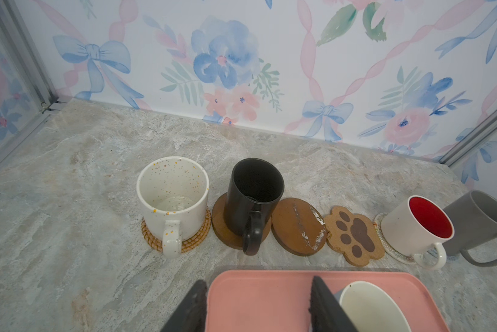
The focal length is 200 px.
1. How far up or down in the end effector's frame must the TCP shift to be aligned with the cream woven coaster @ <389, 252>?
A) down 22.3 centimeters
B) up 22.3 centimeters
A
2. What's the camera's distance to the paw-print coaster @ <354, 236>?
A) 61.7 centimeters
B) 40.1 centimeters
B
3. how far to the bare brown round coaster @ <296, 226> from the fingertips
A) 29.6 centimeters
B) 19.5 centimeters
A
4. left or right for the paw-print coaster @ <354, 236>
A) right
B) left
A
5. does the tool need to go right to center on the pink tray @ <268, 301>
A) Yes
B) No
A
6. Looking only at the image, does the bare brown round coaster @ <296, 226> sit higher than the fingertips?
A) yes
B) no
A
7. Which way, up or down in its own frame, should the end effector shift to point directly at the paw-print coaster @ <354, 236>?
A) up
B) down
B
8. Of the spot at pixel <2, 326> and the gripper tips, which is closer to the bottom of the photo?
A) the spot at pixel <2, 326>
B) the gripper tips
A
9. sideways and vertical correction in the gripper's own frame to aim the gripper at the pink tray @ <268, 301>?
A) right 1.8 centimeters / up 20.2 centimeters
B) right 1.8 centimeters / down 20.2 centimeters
B
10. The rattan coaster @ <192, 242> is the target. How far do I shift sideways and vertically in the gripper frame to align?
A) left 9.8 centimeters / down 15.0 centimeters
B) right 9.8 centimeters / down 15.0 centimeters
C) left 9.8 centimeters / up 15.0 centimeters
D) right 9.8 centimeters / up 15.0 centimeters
A
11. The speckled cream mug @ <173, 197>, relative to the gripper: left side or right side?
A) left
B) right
A
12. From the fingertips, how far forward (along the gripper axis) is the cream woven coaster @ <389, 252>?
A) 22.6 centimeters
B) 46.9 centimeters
A
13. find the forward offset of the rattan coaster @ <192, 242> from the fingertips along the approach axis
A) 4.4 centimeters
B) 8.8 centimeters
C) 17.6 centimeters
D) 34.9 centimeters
C
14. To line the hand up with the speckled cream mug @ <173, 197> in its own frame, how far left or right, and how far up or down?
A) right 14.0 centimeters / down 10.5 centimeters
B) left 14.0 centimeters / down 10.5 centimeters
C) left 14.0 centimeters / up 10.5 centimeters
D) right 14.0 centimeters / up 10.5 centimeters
B
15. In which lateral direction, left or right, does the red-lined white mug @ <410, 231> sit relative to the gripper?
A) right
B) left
A
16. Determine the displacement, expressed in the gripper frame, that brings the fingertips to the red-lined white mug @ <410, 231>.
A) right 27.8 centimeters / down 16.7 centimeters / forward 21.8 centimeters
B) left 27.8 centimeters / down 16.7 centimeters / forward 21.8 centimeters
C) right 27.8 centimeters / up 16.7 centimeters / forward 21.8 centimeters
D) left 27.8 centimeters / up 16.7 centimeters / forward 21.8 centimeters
A
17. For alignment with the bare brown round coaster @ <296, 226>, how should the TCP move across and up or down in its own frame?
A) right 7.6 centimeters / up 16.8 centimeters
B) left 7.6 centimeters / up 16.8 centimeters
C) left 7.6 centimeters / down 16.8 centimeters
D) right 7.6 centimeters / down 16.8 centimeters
D
